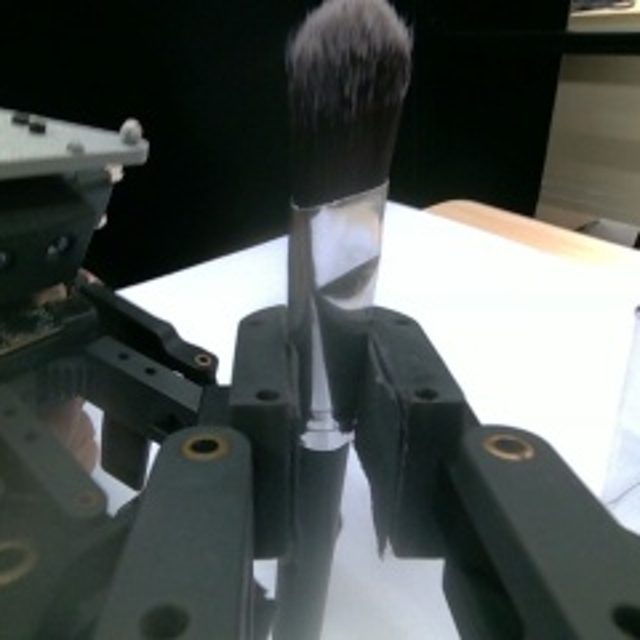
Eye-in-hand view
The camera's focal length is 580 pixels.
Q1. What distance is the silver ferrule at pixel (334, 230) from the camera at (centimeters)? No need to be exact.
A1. About 8 centimeters.

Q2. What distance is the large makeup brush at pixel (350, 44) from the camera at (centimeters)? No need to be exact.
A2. About 7 centimeters.

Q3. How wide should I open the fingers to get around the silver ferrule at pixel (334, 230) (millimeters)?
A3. About 12 millimeters.

